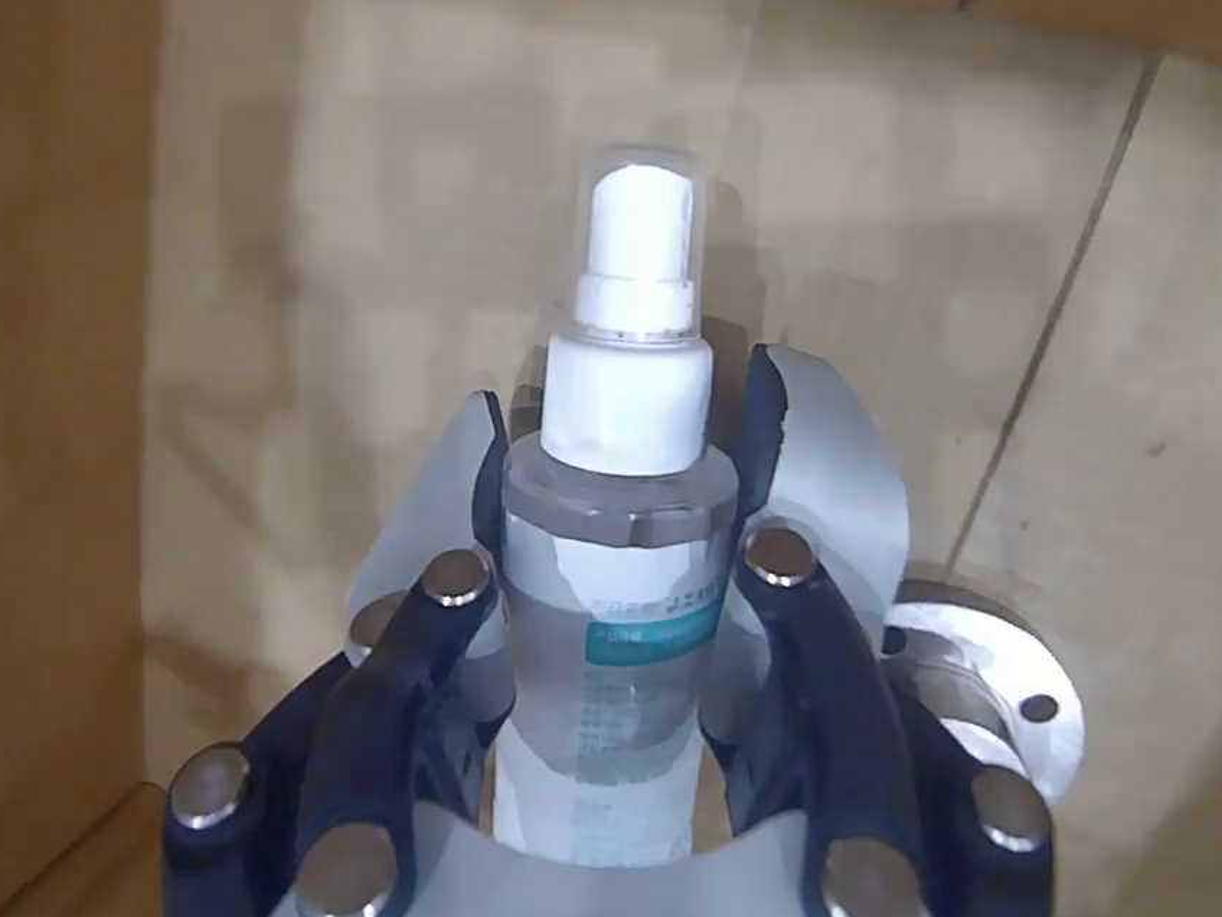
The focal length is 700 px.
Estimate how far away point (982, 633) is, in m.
0.13
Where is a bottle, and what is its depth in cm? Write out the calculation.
Position in the image: (621, 501)
Edges: (504, 506), (734, 512)
Size in pixels = sqrt((734 - 504)^2 + (512 - 506)^2) = 230 px
Real size ≈ 3.4 cm
Distance from the camera = focal length * real size / size in pixels = 700 * 3.4 / 230 = 10.3 cm
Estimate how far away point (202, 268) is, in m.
0.15
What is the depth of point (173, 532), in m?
0.17
